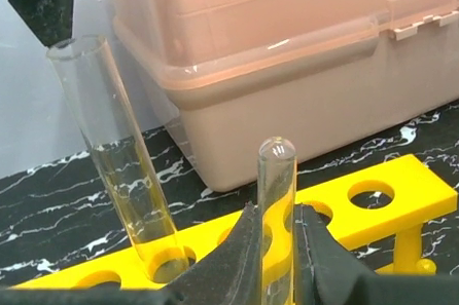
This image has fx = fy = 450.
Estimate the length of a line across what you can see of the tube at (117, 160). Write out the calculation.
Physical size ≈ 1.7 cm
Opposite edges: (97, 169), (145, 148)
Apparent size = √((145 - 97)² + (169 - 148)²) = 52 px
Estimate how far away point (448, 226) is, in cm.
31.5
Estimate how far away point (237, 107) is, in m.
0.33
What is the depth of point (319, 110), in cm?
36.6
